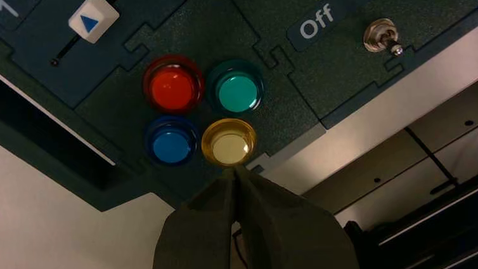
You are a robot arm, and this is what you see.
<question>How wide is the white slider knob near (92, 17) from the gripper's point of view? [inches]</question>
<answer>0.7 inches.</answer>
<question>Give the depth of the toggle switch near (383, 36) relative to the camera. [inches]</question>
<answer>5.4 inches.</answer>
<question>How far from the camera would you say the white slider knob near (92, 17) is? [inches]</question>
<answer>4.5 inches.</answer>
